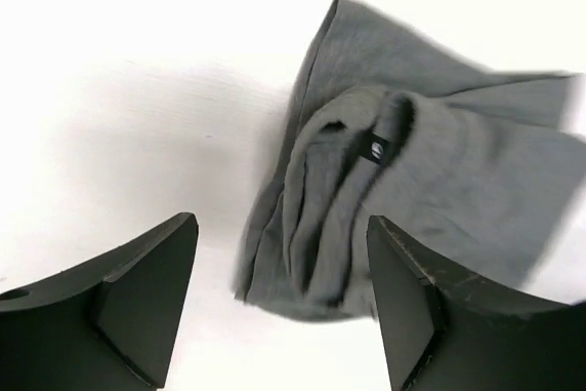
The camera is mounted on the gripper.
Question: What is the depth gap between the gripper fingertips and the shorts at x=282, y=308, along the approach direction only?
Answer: Depth-wise, along the approach, the shorts at x=282, y=308 lies in front of the fingers by 5.8 centimetres.

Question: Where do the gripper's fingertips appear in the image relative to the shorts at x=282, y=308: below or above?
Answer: The gripper's fingertips appear above the shorts at x=282, y=308 in the image.

